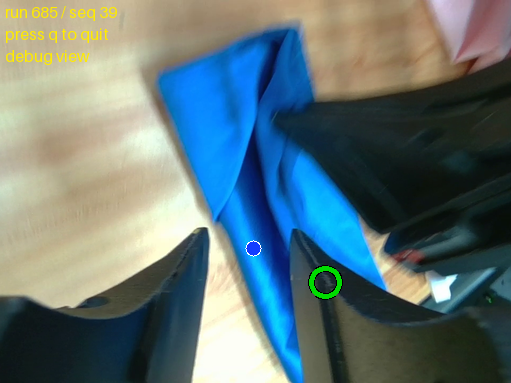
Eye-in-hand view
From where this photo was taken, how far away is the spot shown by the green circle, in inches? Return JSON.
{"answer_in": 3.5}
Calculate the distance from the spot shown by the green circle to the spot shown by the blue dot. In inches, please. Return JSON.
{"answer_in": 5.3}
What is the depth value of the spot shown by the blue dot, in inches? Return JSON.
{"answer_in": 8.8}
